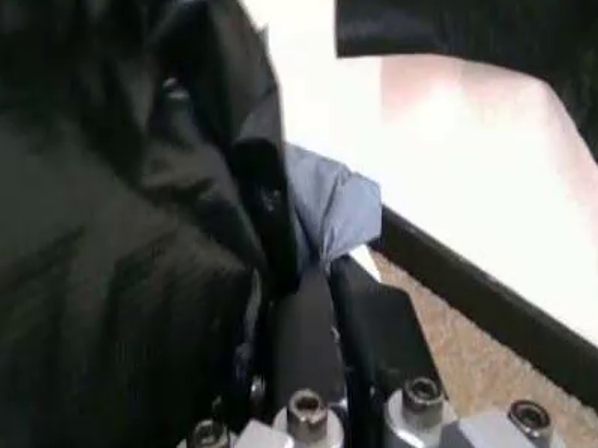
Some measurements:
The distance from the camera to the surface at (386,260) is 591 millimetres.
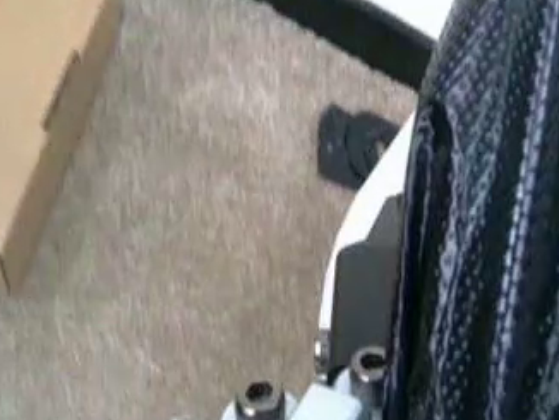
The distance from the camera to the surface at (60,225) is 406 millimetres.
